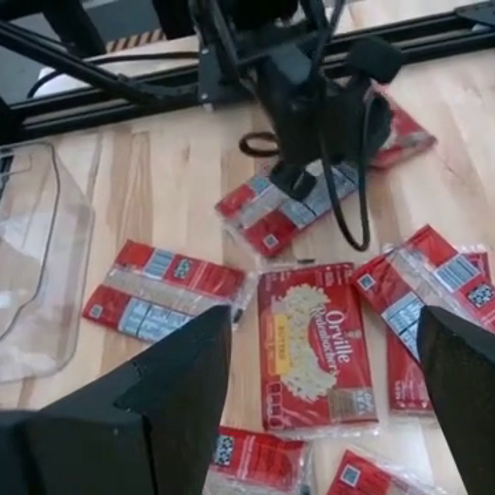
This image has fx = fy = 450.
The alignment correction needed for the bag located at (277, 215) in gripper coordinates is 0.022 meters left and 0.091 meters down.
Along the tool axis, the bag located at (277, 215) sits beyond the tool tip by 0.408 meters.
